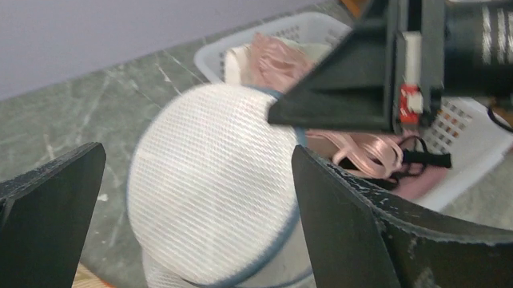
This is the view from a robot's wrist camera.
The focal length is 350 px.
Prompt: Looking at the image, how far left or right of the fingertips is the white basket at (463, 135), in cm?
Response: right 33.0 centimetres

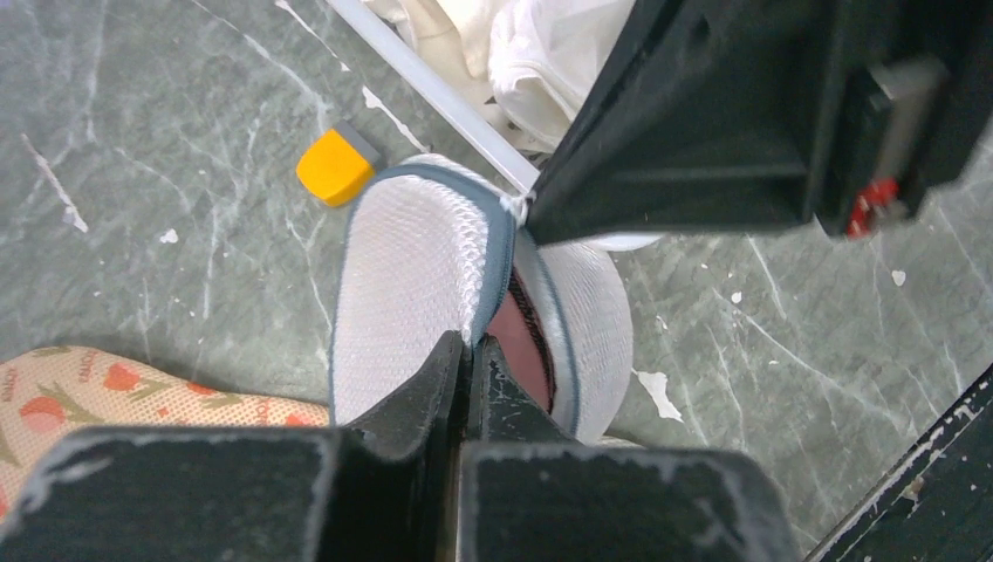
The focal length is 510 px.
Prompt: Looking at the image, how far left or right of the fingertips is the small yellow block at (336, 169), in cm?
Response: left 10.4 centimetres

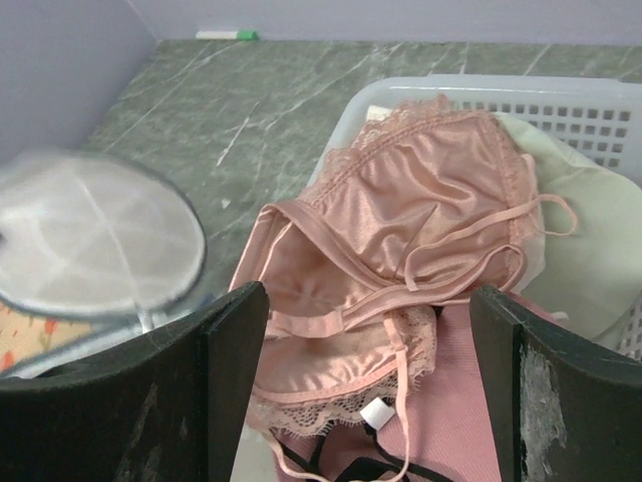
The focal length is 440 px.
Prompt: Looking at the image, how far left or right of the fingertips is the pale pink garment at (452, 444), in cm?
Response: right 4.4 centimetres

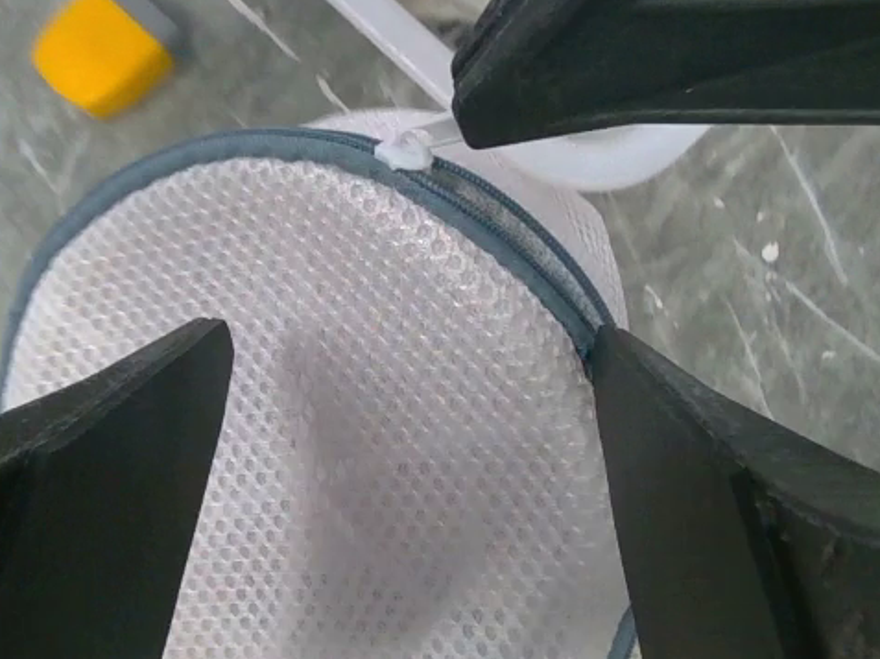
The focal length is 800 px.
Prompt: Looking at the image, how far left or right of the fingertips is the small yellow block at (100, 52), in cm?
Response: left 13.2 centimetres

